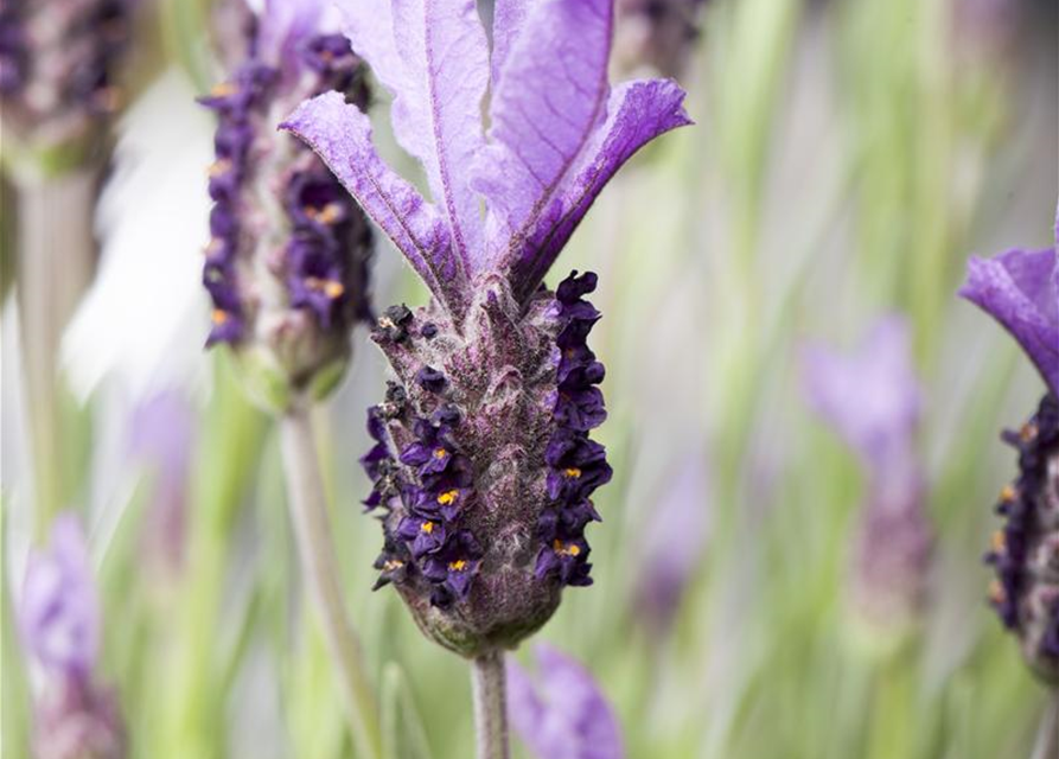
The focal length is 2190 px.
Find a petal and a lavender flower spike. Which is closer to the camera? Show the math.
Petal: pixel (594, 172), depth: about 15.8 cm
Lavender flower spike: pixel (888, 464), depth: about 26.4 cm
Compare the depths: 15.8 < 26.4
Closer: petal
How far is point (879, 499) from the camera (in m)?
0.258
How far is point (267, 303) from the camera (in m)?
0.191
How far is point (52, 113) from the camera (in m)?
0.228
